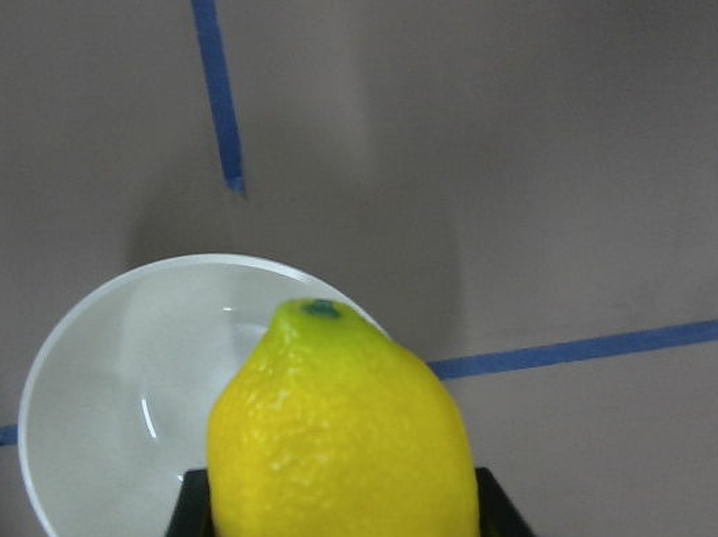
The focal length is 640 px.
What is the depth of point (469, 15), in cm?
26.5
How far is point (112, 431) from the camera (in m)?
0.284
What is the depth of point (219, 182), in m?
0.284
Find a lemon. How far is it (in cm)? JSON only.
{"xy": [343, 476], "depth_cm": 12.5}
